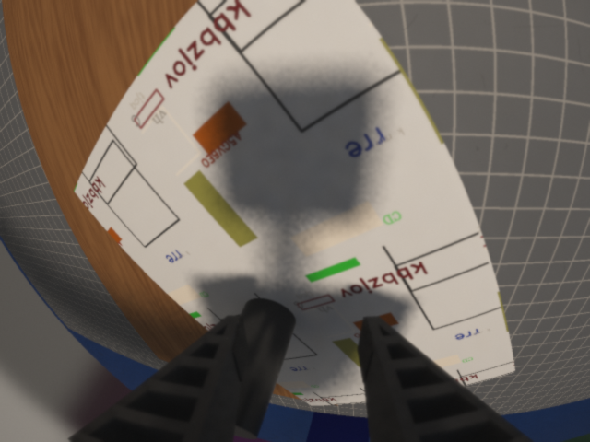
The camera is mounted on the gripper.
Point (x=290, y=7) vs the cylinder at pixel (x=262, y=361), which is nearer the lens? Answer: Point (x=290, y=7)
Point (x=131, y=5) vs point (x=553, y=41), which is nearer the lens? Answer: Point (x=553, y=41)
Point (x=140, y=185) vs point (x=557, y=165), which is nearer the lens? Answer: Point (x=557, y=165)
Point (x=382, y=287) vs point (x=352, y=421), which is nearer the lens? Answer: Point (x=382, y=287)
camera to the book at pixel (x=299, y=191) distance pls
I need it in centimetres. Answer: 10.0 cm
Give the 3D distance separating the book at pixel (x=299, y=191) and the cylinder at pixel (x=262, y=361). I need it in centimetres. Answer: 7.3 cm
